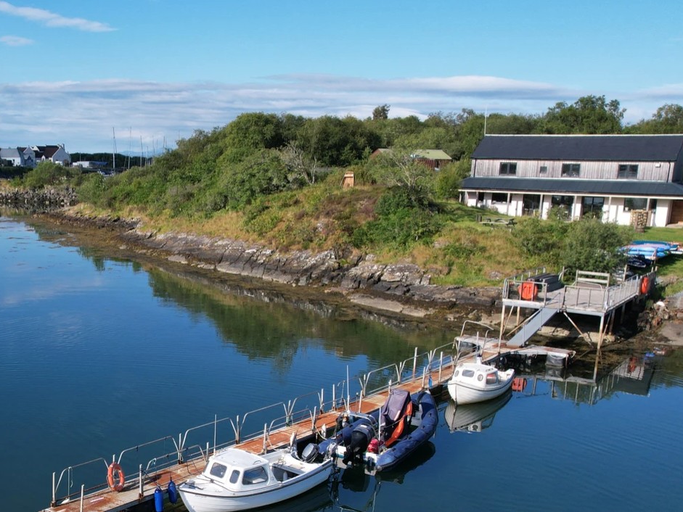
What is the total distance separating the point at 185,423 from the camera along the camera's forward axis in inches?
941

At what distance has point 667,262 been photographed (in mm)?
43563

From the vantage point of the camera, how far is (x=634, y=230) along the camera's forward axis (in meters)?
42.5

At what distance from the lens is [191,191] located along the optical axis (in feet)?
233

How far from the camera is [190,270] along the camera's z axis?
5568 centimetres

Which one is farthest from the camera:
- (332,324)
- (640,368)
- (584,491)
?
(332,324)

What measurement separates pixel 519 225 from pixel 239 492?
109 feet

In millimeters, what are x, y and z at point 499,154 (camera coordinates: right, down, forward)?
(15614, -9991, 62272)

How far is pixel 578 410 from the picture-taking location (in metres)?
26.7

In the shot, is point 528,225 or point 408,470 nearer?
point 408,470

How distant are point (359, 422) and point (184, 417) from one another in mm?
7022

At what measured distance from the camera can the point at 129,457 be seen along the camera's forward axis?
21303 mm

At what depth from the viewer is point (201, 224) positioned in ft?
211

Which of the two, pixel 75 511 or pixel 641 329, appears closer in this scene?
pixel 75 511

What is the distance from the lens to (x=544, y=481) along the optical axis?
20575 mm

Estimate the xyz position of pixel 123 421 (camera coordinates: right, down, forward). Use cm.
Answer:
(-818, 621, 2411)

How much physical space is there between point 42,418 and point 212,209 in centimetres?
4219

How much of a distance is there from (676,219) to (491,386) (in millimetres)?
37949

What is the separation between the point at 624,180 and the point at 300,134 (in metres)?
39.5

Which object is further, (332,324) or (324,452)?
(332,324)

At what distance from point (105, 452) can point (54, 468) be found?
1.66 m

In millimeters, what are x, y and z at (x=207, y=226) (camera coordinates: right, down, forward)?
(-13174, -2891, 62965)

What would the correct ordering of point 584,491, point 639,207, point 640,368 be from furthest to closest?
1. point 639,207
2. point 640,368
3. point 584,491
